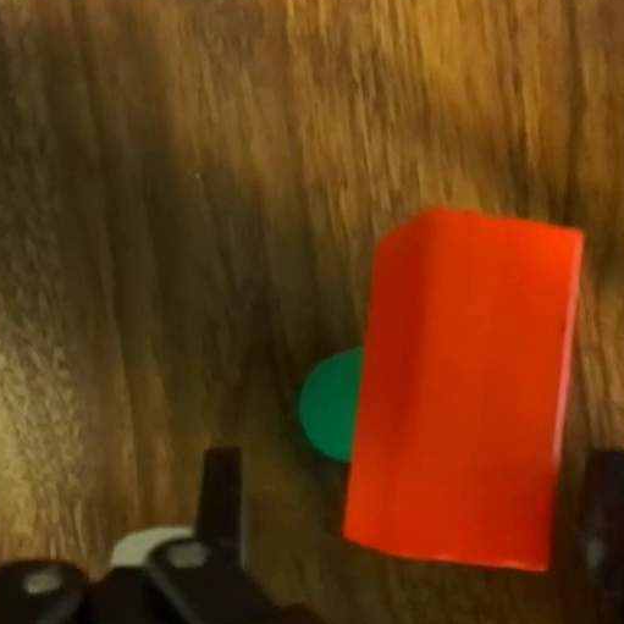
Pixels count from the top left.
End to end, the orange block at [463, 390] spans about 6.0 cm.
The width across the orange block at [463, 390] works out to 3.9 cm.
